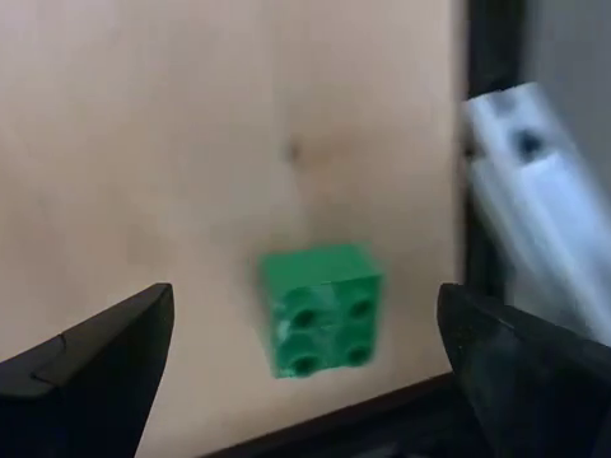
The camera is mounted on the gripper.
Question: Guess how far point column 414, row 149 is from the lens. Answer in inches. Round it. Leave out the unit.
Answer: 5

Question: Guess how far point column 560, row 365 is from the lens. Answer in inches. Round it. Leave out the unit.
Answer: 3

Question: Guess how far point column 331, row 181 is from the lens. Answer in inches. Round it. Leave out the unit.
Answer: 5

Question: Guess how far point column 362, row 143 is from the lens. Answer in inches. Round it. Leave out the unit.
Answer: 5

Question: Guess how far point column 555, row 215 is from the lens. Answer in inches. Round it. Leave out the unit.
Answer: 5

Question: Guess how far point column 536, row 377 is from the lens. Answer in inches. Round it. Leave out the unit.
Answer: 3

